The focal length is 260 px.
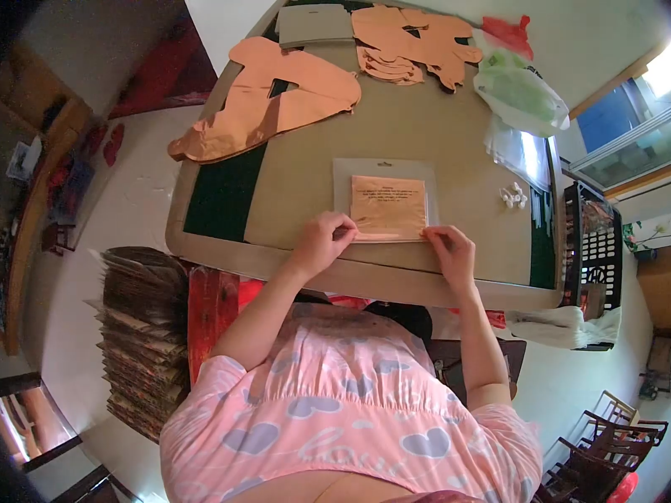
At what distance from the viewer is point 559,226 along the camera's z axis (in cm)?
47.2

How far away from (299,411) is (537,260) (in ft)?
1.900

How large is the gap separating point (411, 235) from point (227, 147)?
0.397m

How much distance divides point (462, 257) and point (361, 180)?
219 millimetres

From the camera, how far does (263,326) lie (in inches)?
14.37

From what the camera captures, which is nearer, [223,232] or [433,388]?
[433,388]

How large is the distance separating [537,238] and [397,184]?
0.376 meters

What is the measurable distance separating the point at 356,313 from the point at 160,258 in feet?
1.431

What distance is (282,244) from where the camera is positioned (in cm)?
44.0

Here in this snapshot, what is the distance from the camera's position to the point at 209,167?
454 mm

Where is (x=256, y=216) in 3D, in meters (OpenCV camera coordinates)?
(-0.140, -0.061, 0.442)

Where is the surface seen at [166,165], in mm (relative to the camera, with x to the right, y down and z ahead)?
(-940, -467, 1140)

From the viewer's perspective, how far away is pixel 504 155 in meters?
0.482

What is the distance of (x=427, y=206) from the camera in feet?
1.497

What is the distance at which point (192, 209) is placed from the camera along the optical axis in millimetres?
446

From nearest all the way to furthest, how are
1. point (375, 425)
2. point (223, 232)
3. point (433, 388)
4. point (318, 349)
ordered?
point (375, 425), point (433, 388), point (318, 349), point (223, 232)

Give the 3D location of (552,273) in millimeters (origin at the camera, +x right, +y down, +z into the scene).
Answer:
(525, 56, 461)

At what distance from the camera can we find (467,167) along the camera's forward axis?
0.473 m

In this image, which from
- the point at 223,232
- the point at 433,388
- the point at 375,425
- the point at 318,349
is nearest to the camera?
the point at 375,425

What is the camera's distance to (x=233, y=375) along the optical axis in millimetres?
291

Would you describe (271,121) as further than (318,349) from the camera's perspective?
Yes

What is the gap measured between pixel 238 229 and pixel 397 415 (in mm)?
385

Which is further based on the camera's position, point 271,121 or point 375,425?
point 271,121
